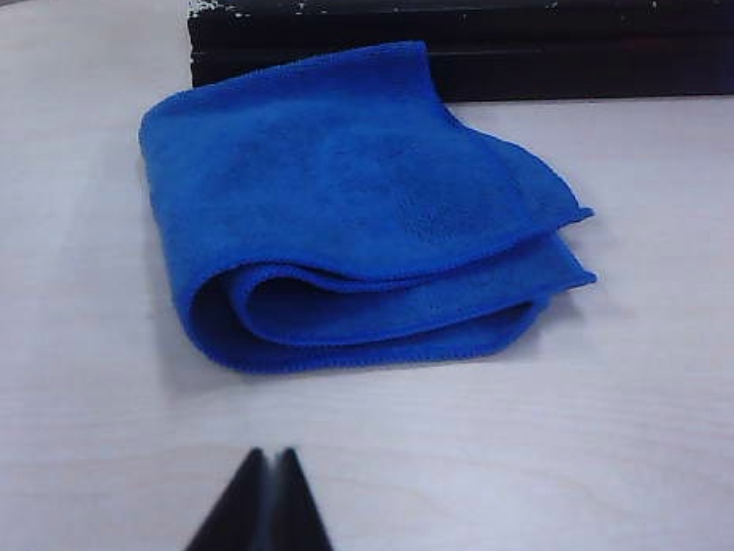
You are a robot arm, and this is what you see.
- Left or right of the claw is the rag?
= right
